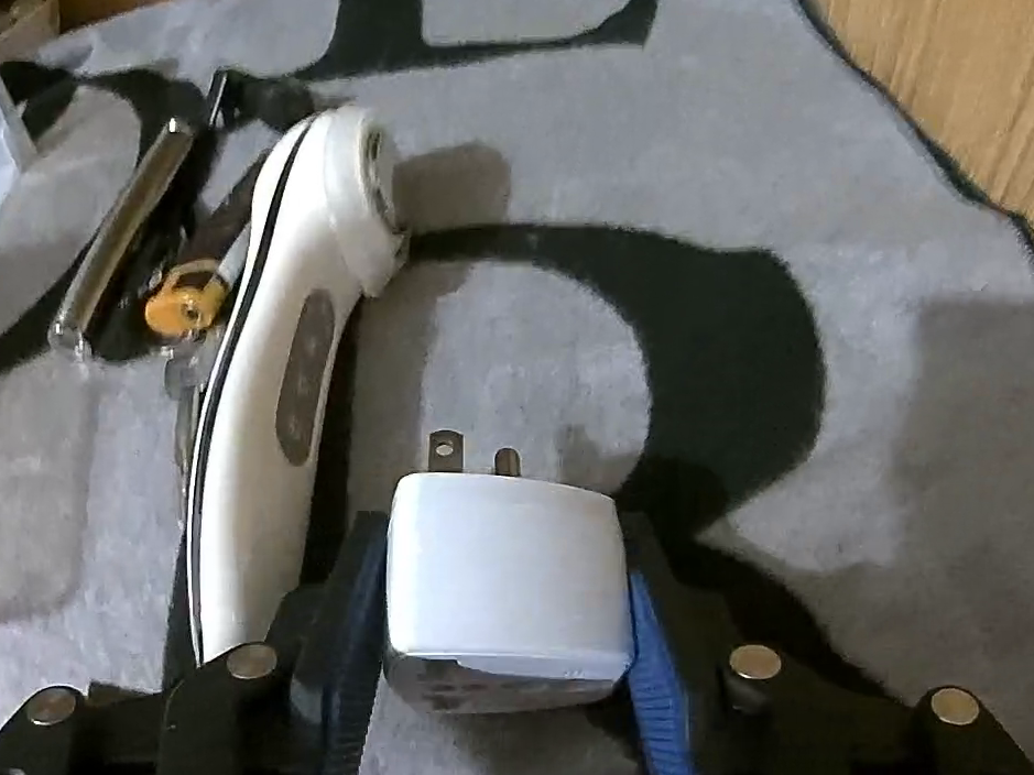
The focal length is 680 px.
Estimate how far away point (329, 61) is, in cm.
26.3
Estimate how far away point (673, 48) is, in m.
0.243
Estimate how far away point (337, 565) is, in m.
0.098
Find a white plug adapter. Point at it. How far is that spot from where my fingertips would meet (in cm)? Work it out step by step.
Where the fingertips would meet: at (503, 558), depth ≈ 12.9 cm
White plug adapter: at (504, 575), depth ≈ 9.3 cm
Ahead = object depth − fingertip depth = 9.3 − 12.9 = -3.6 cm
Right of the fingertips ≈ 0.0 cm
Down from the fingertips ≈ -0.8 cm
Total distance = √(ahead² + right² + down²) = √((-3.6)² + 0.0² + (-0.8)²) = 3.7 cm
